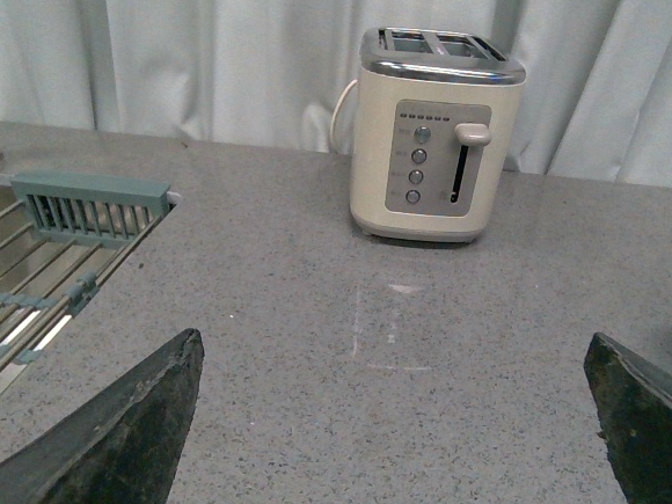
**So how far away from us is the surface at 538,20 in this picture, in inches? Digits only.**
22.3

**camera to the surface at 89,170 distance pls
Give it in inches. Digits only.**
25.0

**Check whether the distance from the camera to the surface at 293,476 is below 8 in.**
no

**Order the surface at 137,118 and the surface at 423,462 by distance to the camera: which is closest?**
surface at 423,462

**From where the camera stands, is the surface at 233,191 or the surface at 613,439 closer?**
surface at 613,439

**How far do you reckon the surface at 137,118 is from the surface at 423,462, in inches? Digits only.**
26.8

